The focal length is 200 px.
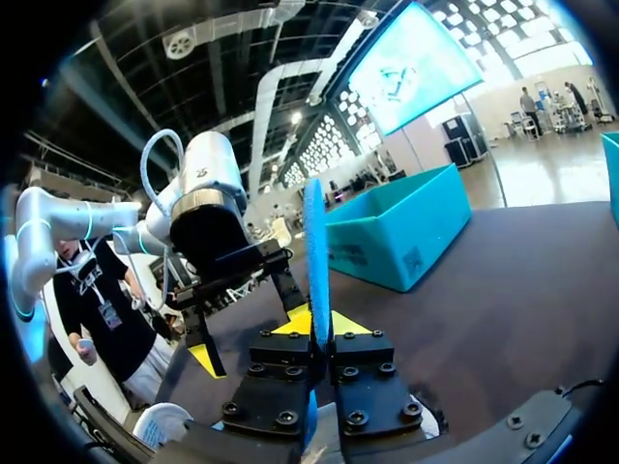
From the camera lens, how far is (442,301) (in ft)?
0.824

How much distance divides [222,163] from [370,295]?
0.338 meters

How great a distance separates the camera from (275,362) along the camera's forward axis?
6.8cm

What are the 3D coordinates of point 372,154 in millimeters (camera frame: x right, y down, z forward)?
(1543, -2590, 5803)

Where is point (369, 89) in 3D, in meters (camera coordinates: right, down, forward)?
(0.378, -1.195, 1.290)

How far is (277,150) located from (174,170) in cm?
372.8

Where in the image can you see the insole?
[317,257]

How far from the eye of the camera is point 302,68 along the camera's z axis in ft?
12.797

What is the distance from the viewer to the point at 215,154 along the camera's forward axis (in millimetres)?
255

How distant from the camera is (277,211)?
22.556 feet

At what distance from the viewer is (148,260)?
3490 millimetres

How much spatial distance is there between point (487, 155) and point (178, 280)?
26.999 feet

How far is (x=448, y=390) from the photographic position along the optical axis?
0.128 meters

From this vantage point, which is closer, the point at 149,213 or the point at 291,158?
the point at 149,213

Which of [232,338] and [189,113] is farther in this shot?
[189,113]

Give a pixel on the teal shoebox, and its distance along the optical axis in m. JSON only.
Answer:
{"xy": [405, 241], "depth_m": 0.312}

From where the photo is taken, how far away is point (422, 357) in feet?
0.614

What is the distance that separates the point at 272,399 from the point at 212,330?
0.690 m

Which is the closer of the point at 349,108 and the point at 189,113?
the point at 189,113
